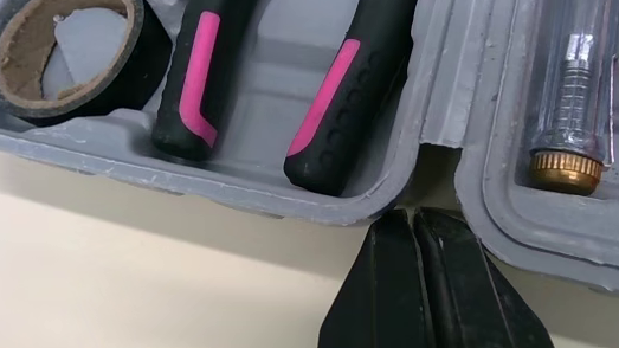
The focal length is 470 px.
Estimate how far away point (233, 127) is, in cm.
10.8
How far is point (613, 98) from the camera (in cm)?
9.3
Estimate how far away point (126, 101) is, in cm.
10.9
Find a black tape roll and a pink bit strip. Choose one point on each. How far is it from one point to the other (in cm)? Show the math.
Black tape roll: at (24, 43), depth: about 11.4 cm
Pink bit strip: at (350, 46), depth: about 9.5 cm
Gap across the image: about 8.3 cm
Depth gap = 11.4 - 9.5 = 1.9 cm
Straight-line distance = sqrt(gap across the image^2 + depth gap^2) = sqrt(8.3^2 + 1.9^2) = 8.5 cm
